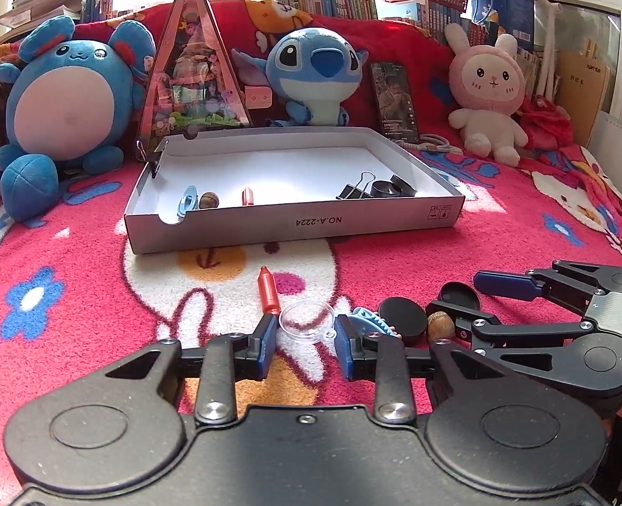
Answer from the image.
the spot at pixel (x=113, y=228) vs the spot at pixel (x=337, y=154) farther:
the spot at pixel (x=337, y=154)
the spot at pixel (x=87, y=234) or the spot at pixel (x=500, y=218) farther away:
the spot at pixel (x=500, y=218)
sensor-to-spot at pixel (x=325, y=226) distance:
10 inches
